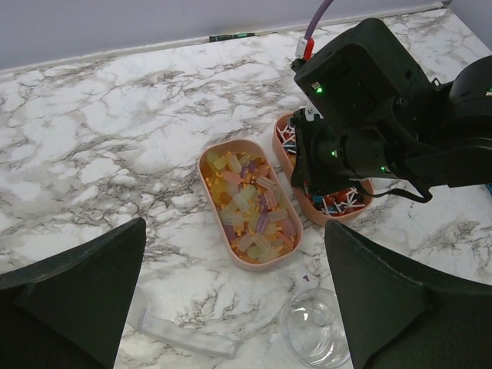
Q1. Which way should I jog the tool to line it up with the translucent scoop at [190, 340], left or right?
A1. left

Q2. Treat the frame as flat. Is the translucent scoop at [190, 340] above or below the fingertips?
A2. below

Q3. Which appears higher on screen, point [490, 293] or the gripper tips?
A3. the gripper tips

